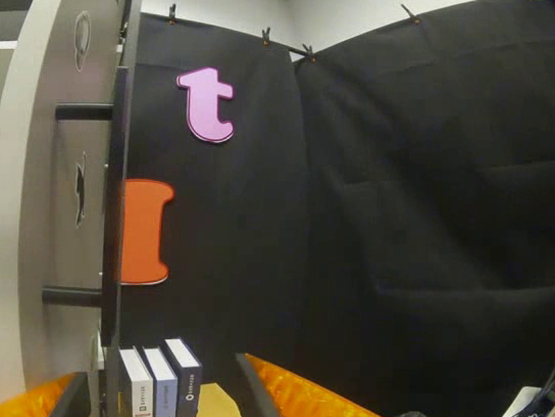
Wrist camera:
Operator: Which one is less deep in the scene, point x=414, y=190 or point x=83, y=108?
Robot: point x=83, y=108
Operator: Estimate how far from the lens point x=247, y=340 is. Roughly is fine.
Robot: approx. 99 centimetres
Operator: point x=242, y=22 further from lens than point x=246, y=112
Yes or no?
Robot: yes
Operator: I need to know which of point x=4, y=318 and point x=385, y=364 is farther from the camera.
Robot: point x=385, y=364
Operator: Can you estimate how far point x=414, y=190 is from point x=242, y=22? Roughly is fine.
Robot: approx. 134 centimetres
